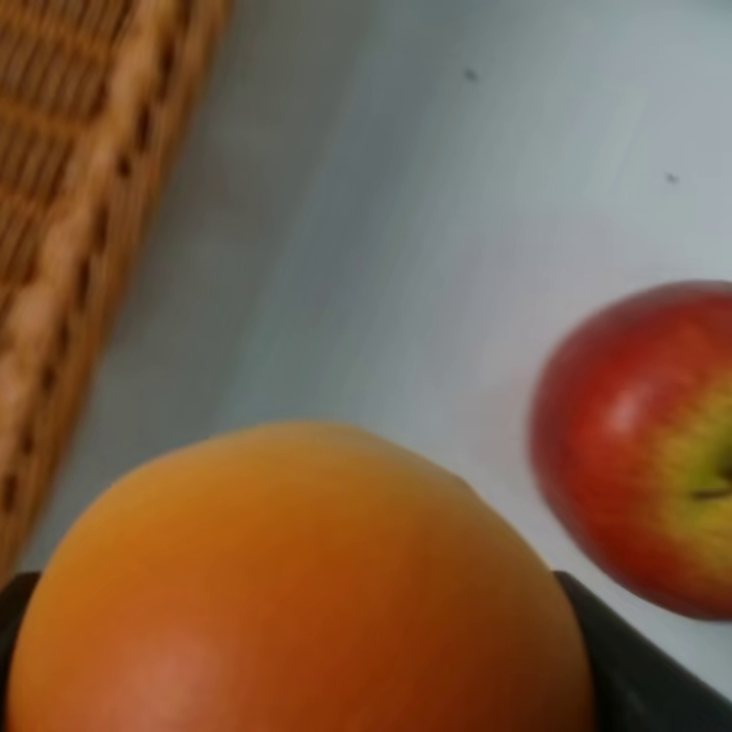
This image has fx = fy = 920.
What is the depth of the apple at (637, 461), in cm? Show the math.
Actual span: about 6.9 cm
Endpoints: (637, 295), (637, 595)
Span in pixels = 595 - 295 = 300 px
Depth = focal length * actual span / span in pixels = 920 * 6.9 / 300 = 21.2 cm
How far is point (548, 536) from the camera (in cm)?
27.2
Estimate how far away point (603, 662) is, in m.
0.086
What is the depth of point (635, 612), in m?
0.272
